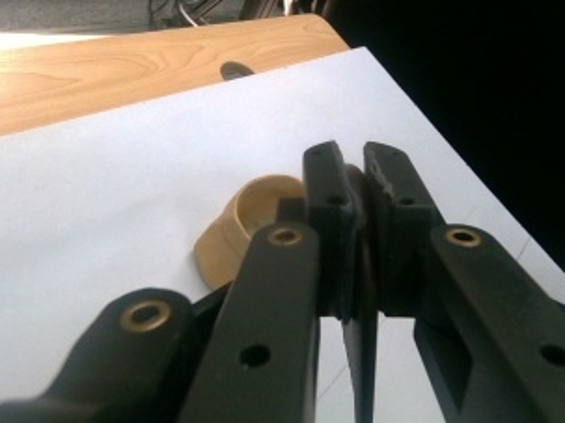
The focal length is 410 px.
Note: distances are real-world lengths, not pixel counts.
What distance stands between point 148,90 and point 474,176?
463 mm

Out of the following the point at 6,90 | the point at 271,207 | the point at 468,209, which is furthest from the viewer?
the point at 468,209

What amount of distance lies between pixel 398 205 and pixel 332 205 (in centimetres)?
1.4

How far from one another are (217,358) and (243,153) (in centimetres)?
36.3

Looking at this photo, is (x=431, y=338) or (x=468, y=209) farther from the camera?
(x=468, y=209)

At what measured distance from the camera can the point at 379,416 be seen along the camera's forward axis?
1.074ft

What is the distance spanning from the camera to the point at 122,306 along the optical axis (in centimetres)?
6.6

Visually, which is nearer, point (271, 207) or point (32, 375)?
point (32, 375)

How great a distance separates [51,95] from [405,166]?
36.5cm

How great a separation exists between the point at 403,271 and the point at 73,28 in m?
1.427

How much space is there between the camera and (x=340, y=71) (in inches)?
22.25

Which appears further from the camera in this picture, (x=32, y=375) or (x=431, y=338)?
(x=32, y=375)

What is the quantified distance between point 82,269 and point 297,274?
10.31 inches

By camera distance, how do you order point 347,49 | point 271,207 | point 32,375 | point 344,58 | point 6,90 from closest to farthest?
point 32,375, point 271,207, point 6,90, point 344,58, point 347,49

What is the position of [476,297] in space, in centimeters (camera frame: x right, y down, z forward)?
(3.1, 1.4, 6.1)

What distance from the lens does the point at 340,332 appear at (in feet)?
1.157

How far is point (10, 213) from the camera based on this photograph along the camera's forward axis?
0.291 metres

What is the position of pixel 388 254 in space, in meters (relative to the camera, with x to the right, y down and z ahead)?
(0.023, 0.009, 0.086)

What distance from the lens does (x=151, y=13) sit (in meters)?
1.410

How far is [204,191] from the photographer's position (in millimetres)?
367

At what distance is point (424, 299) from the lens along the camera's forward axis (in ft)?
0.271

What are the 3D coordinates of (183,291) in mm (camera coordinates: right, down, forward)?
(-73, 60, 312)

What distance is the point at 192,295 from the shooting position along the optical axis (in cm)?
31.4
